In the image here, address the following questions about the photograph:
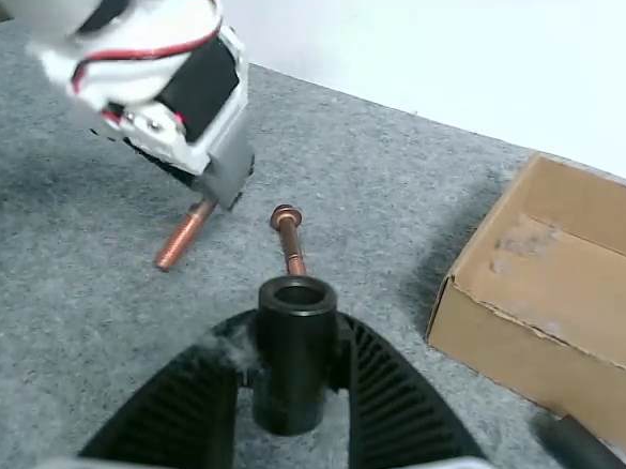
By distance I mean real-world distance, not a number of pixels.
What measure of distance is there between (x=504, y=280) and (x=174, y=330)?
199 millimetres

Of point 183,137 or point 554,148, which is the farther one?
point 554,148

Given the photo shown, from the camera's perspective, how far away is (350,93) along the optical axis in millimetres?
517

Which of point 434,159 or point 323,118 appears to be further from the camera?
point 323,118

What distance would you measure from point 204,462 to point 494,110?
0.437 m

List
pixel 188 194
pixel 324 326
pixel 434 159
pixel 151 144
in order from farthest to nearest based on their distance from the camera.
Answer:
1. pixel 434 159
2. pixel 188 194
3. pixel 151 144
4. pixel 324 326

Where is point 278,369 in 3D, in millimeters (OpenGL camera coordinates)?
(-8, -32, -115)

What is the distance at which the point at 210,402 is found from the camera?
0.093 meters

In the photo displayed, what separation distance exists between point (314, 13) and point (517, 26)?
0.199m

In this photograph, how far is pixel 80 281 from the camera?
0.280 m

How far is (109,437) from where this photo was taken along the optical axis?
78mm

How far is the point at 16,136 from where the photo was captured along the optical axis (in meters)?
0.400

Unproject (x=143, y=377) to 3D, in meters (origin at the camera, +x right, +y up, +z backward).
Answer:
(-0.081, -0.069, -0.234)

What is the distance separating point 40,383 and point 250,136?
266 millimetres

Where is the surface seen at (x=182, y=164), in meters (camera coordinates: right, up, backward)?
(-0.047, 0.025, -0.174)

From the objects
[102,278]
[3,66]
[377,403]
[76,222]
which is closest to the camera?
[377,403]

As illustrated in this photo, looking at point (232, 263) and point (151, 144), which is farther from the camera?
point (232, 263)

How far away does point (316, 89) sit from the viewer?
1.710 ft

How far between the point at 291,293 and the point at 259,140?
0.317 m

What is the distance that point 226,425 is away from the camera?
9.2 centimetres

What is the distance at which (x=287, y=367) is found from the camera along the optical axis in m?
0.114

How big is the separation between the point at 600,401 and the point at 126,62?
23.1 cm

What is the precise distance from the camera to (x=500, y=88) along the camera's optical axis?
433 millimetres
